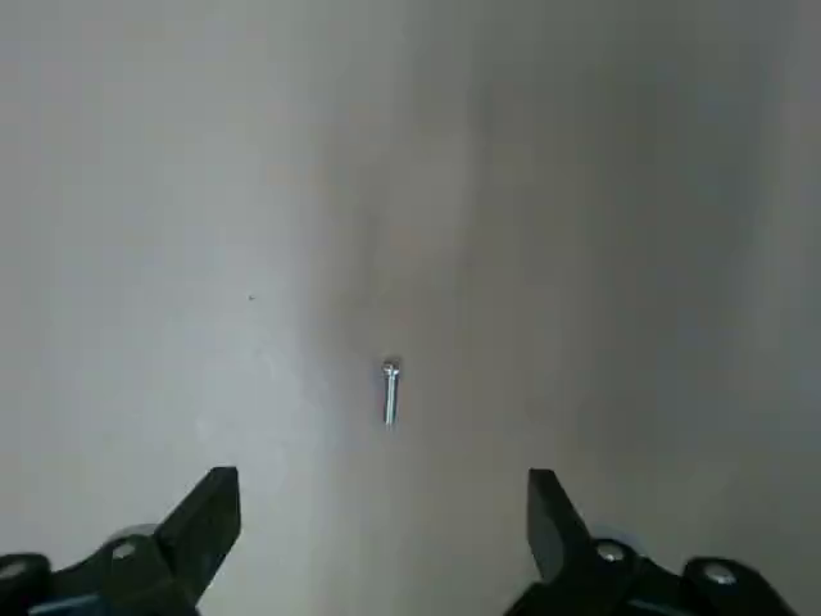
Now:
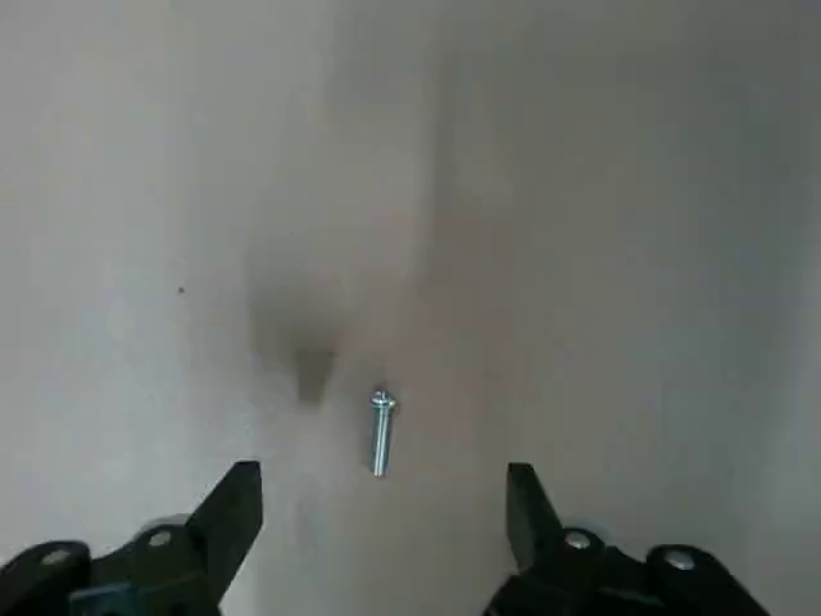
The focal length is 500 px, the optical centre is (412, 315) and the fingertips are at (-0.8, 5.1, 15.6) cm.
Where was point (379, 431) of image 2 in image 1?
[389, 394]
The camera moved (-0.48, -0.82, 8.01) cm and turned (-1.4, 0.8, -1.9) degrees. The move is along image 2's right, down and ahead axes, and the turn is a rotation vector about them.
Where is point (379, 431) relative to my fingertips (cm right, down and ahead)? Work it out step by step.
Same point in image 1: (389, 394)
Lens distortion: small
Corrected for the turn = (389, 394) rotated by (1.4, -0.8, 1.9) degrees = (380, 381)
Shift in y = 381 − 431 = -50 px
Pixels from centre = 381 − 315 = 66 px
Depth = (focal length × move down − pixels from centre × move ahead) / shift = (500 × (-0.82) − 66 × 8.01) / (-50) = (-410 − 528.66) / (-50) = -938.66 / (-50) = 18.8 cm
Right of the camera = (x − centre x) × depth / focal length = (379 − 412) × 18.8 / 500 = -1.2 cm
Down from the camera = (y − centre y) × depth / focal length = (431 − 315) × 18.8 / 500 = 4.4 cm
From the fingertips = (right, down, depth) − fingertips = (-1.2, 4.4, 18.8) − (-0.8, 5.1, 15.6) = (-0.4, -0.7, 3.2) cm
Between the fingers? no
